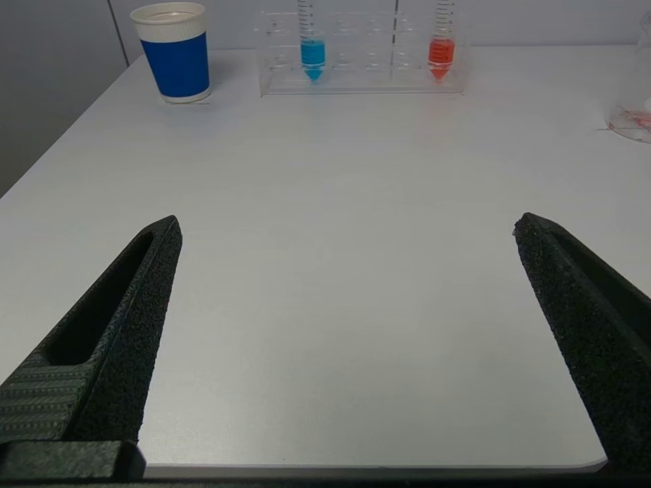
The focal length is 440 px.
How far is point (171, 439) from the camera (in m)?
0.216
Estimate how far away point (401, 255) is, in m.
0.309
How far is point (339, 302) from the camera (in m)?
0.278
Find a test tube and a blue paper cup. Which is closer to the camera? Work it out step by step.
Test tube: at (312, 45), depth ≈ 49.5 cm
Blue paper cup: at (171, 22), depth ≈ 44.7 cm
Depths: 44.7 < 49.5
Answer: blue paper cup
